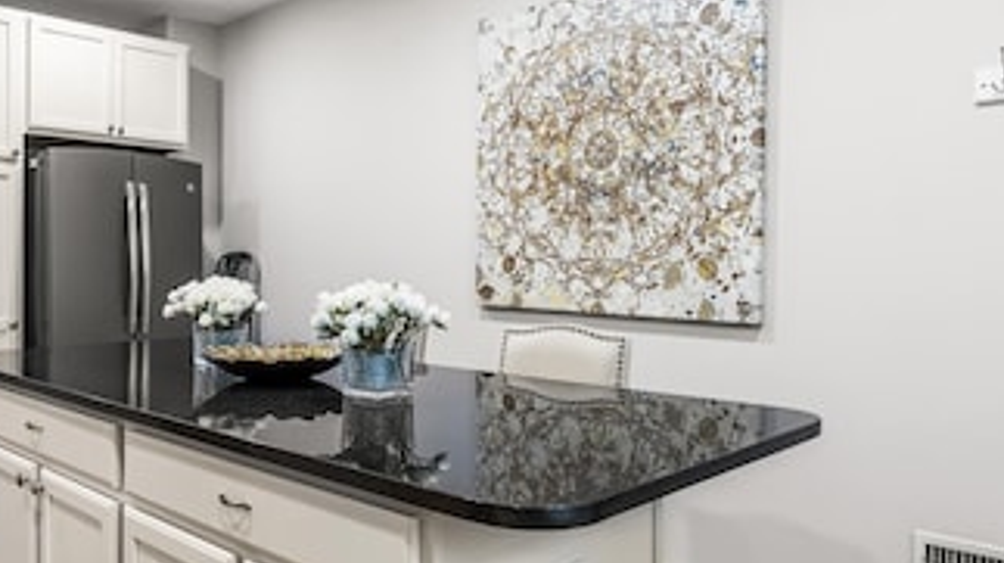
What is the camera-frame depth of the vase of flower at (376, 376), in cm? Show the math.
Edges: (340, 373), (413, 373)
Real size parallel to the image plane ~ 14.9 cm
Size in the image = 413 - 340 = 73 px
Focal length ~ 870 px
Depth = focal length * real size / size in the image = 870 * 14.9 / 73 = 177.6 cm
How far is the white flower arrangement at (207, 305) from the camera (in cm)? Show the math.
Edges: (162, 305), (265, 305)
Real size parallel to the image plane ~ 25.6 cm
Size in the image = 265 - 162 = 103 px
Depth = focal length * real size / size in the image = 870 * 25.6 / 103 = 216.2 cm
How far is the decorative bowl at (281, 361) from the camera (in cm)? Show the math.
Edges: (209, 365), (341, 361)
Real size parallel to the image plane ~ 30.4 cm
Size in the image = sqrt((341 - 209)**2 + (365 - 361)**2) = 132 px
Depth = focal length * real size / size in the image = 870 * 30.4 / 132 = 200.4 cm
